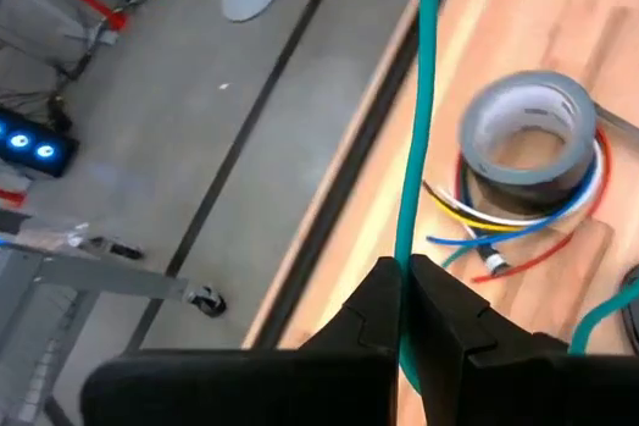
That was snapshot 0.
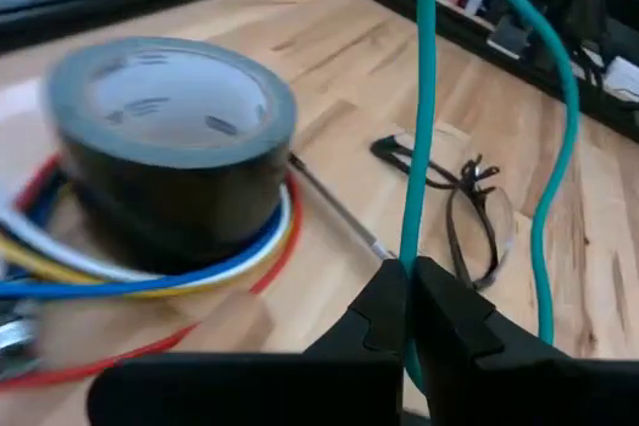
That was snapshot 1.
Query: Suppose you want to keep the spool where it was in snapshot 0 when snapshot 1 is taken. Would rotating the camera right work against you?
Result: Yes.
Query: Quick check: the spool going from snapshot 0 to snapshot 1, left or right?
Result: Left.
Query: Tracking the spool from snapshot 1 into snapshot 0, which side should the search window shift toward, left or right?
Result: Right.
